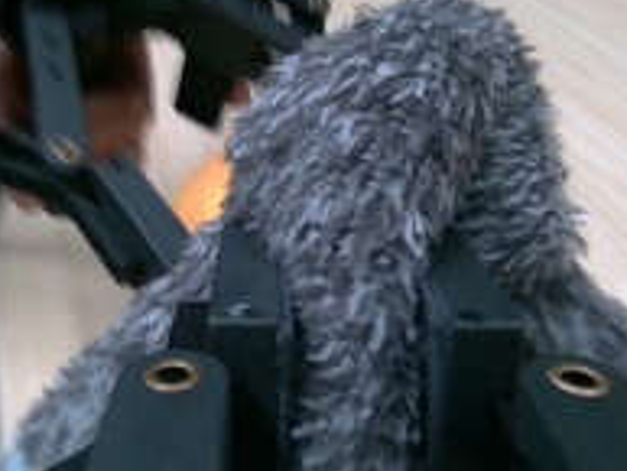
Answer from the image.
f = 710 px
the grey fuzzy cloth at (388, 248) distance to camera = 80 mm
further back: point (294, 254) or point (17, 323) = Point (17, 323)
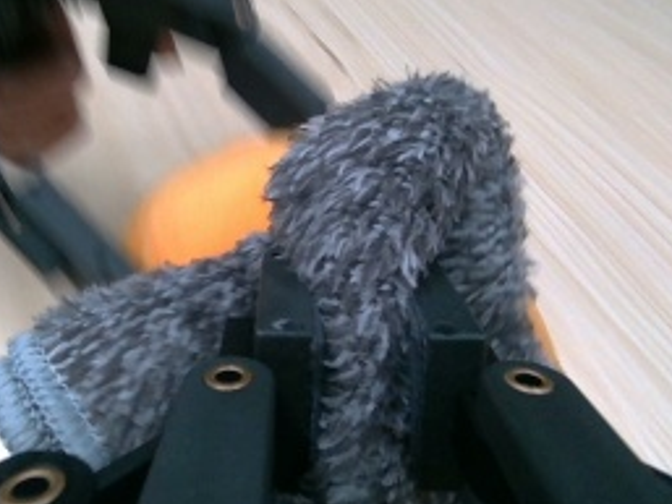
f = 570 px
the grey cloth at (388, 194) distance to camera = 83 mm
further back: point (660, 254) or point (241, 306) = Point (660, 254)
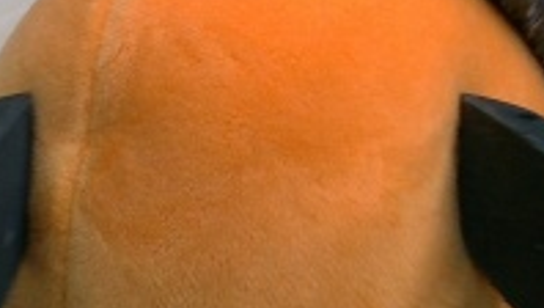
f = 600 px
the soft orange ball at (254, 174) distance to camera = 84 mm
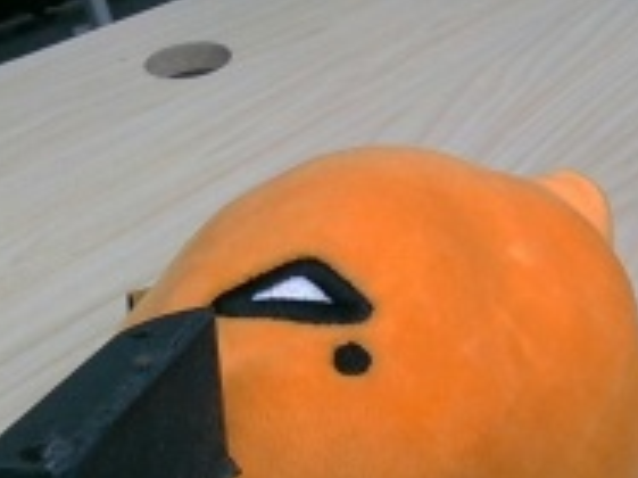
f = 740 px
the plush at (445, 401) distance to camera = 116 mm
